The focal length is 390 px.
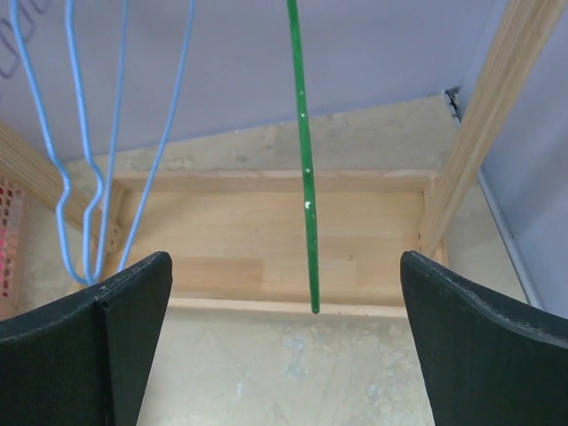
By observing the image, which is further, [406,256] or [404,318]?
[404,318]

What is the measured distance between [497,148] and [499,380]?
26.10 inches

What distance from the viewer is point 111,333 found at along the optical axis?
0.323ft

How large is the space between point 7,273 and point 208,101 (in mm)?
457

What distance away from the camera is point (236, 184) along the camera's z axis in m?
0.672

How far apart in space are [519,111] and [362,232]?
11.61 inches

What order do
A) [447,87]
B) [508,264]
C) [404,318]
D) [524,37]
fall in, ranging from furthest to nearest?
[447,87], [508,264], [404,318], [524,37]

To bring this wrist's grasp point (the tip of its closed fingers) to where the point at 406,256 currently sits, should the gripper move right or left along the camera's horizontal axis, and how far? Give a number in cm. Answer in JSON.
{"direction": "right", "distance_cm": 4.5}

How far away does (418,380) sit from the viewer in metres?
0.524

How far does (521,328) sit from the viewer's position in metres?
0.074

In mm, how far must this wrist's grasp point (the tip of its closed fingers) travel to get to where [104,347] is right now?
72

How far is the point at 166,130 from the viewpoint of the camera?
715mm

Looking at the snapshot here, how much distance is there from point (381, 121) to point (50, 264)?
2.158ft

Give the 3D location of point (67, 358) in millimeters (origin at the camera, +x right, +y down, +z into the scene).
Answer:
(-45, 30, 80)

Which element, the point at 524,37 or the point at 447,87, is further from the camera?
the point at 447,87

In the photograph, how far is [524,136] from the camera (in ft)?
1.860

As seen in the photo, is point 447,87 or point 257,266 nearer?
point 257,266

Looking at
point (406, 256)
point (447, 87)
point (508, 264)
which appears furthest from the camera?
point (447, 87)

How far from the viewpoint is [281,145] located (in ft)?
2.408

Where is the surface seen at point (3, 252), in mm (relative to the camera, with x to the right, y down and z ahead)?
(-491, 69, 675)

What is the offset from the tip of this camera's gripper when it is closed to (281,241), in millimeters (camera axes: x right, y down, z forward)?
(-4, 30, 489)

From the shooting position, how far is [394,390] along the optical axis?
522 mm

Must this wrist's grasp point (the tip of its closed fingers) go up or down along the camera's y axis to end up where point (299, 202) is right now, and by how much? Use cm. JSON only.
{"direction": "up", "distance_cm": 3.5}

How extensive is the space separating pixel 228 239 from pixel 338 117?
1.041 ft

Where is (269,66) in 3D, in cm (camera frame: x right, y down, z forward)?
(-2.4, -24.4, 64.4)

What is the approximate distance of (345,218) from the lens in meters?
0.642

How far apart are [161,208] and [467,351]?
2.183 ft
